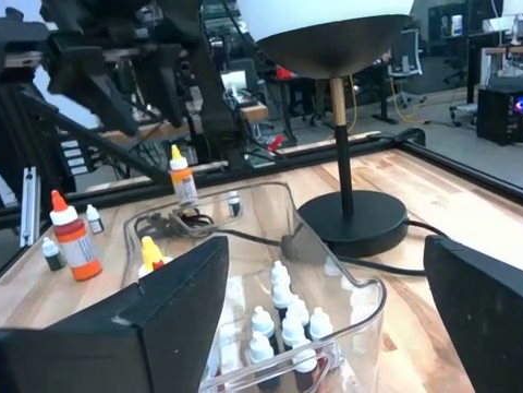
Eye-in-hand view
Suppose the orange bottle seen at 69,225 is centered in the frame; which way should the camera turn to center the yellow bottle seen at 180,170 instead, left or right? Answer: right
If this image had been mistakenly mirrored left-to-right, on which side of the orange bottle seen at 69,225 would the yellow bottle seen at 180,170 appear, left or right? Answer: left
